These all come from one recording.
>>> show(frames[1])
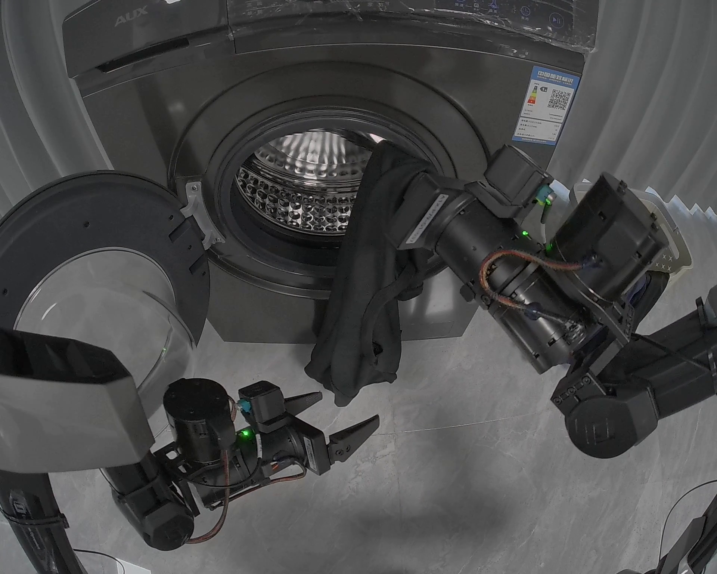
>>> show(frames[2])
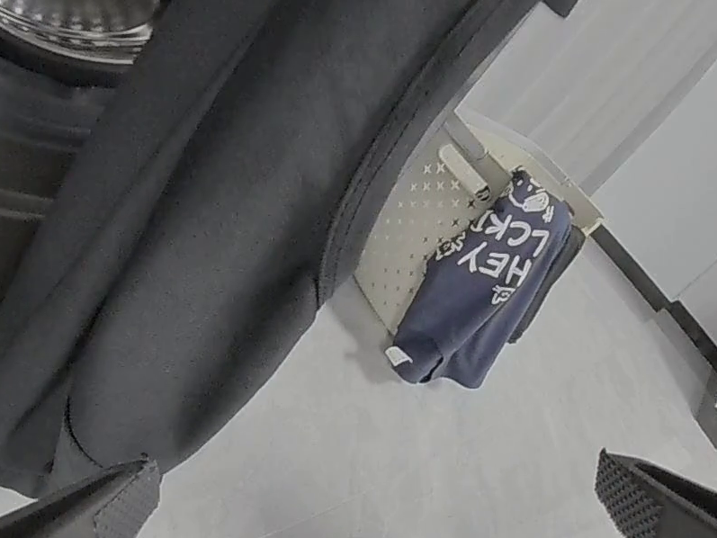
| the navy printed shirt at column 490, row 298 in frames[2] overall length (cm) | 32.9 |
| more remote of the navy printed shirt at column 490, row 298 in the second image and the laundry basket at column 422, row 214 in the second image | laundry basket |
